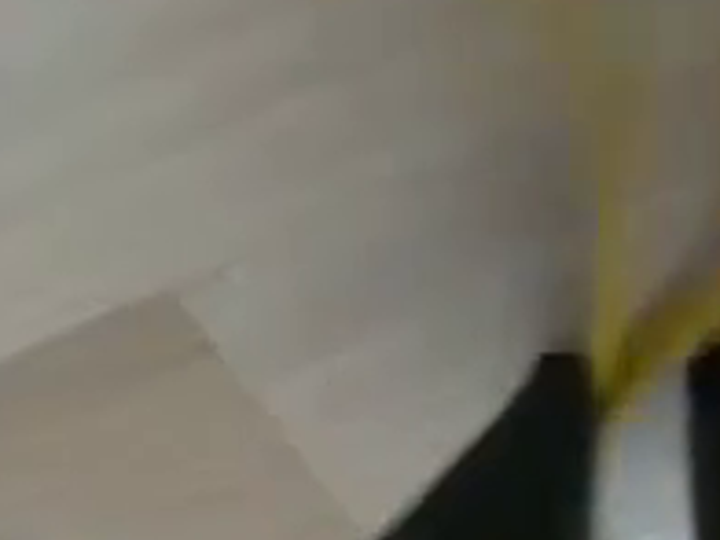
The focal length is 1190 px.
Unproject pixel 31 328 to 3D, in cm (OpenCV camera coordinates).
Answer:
(-2.7, 0.5, 10.4)

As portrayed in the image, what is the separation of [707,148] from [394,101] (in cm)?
2.1

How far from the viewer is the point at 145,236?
0.309 feet

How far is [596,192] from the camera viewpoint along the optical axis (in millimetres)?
77

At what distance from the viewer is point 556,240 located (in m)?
0.08

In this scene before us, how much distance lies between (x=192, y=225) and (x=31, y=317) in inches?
0.80

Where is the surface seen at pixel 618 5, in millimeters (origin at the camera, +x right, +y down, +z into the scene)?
(15, -16, 69)

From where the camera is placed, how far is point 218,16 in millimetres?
82

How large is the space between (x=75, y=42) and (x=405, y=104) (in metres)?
0.03

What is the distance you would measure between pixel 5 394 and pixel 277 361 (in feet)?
0.09

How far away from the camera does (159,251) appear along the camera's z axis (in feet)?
0.31

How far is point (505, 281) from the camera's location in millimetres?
83

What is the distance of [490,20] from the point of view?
0.237 ft

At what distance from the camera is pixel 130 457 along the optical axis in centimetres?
10.9

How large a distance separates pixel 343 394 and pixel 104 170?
2.5 centimetres

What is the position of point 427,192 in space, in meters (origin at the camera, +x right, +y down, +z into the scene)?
(0.005, -0.005, 0.081)

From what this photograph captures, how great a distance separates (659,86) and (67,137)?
4.5 cm

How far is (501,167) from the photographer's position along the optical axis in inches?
3.07
